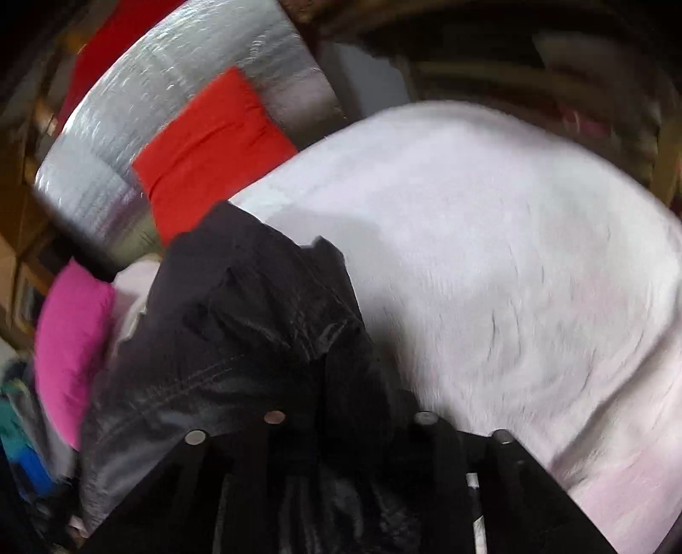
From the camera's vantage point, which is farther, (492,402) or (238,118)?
(238,118)

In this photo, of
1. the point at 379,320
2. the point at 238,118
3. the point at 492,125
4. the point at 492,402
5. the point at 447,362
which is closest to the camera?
the point at 492,402

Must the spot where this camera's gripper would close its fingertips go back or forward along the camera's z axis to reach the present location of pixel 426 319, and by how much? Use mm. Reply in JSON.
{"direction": "forward", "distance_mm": 26}

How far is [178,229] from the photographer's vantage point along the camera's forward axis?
502mm

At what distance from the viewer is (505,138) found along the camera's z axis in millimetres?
217

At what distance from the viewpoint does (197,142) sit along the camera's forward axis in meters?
0.475

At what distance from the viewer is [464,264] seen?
161mm

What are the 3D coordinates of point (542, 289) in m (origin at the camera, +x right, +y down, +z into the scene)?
(0.119, -0.006, 0.126)

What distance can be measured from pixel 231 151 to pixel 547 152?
22.75 inches

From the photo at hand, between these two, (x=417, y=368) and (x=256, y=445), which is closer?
(x=256, y=445)

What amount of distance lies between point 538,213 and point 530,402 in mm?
139

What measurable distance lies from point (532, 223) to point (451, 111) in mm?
281

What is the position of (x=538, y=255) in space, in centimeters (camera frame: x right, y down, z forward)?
(12.7, -3.0, 13.8)

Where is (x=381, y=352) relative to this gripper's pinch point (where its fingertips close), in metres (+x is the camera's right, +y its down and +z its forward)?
(0.021, -0.005, 0.027)

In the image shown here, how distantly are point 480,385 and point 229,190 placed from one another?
554mm

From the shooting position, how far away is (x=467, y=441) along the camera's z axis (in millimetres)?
74

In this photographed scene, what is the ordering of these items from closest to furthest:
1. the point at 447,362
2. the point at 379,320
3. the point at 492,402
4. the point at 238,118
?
the point at 492,402 < the point at 447,362 < the point at 379,320 < the point at 238,118

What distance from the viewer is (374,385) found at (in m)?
0.119

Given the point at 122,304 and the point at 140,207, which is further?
the point at 140,207

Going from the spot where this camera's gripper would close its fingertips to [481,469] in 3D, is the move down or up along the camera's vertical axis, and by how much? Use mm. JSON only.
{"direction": "down", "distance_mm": 20}

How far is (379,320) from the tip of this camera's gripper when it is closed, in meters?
0.050

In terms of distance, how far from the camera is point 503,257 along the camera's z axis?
0.150 m

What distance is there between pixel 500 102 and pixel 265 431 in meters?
0.761

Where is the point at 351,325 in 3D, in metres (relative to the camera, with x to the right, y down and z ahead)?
(0.003, 0.014, 0.142)

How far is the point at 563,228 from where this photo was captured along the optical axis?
0.136m

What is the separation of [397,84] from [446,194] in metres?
0.717

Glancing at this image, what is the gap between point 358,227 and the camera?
0.228m
